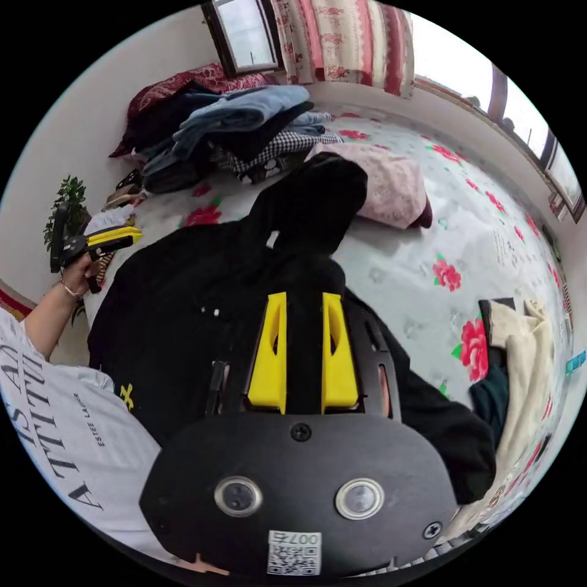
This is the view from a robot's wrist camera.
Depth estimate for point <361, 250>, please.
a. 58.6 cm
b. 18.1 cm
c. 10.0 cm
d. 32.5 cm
d
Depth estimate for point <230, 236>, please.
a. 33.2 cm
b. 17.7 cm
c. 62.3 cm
a
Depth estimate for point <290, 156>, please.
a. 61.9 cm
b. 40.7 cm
b
